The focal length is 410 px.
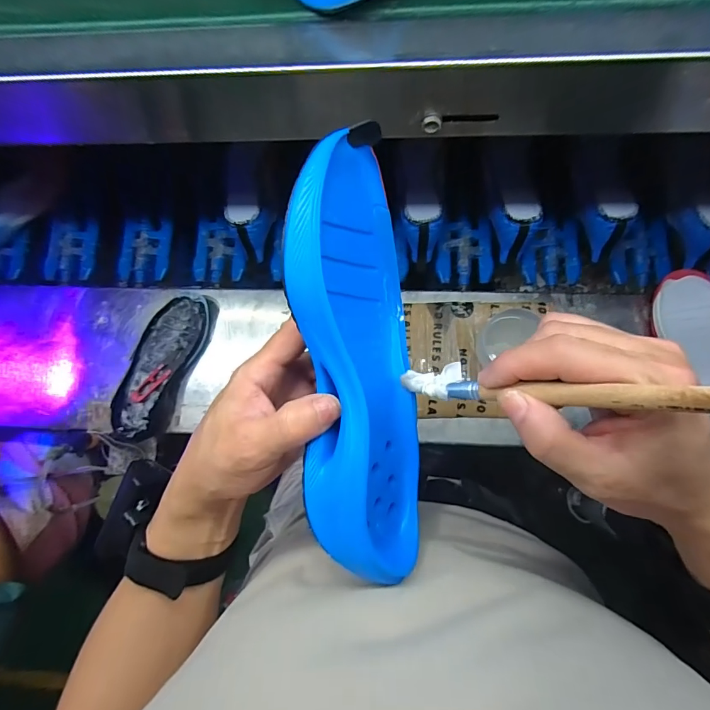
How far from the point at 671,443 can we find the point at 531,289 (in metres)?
0.64

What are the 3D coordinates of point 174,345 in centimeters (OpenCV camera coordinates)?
(-28.9, -1.5, 66.3)

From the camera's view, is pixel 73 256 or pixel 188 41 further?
pixel 73 256

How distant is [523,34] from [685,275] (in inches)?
20.01

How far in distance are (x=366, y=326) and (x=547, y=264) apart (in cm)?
54.7

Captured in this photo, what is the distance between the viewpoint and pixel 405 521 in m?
0.27

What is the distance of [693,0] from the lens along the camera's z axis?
0.28 metres

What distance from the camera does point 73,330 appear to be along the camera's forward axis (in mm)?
708

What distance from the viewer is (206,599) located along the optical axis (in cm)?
30.1

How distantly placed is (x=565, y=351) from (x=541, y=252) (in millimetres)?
591

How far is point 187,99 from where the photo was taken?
678 millimetres

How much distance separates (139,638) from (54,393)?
1.818ft

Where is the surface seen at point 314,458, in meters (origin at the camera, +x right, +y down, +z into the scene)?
(-0.023, 0.060, 0.238)

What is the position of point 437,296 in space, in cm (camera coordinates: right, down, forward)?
(13.4, -9.5, 66.8)

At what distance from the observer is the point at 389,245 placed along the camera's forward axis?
11.19 inches

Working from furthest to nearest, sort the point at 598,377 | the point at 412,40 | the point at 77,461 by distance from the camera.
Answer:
1. the point at 77,461
2. the point at 412,40
3. the point at 598,377

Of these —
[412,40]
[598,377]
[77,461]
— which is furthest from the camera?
[77,461]

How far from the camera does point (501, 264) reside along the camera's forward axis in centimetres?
68.3

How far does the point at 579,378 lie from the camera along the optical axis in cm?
18.3

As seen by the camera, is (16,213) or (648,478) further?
(16,213)

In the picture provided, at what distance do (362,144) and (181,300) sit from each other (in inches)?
20.13

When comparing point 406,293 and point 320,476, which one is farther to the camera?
point 406,293

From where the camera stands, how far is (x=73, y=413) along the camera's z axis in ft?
2.23
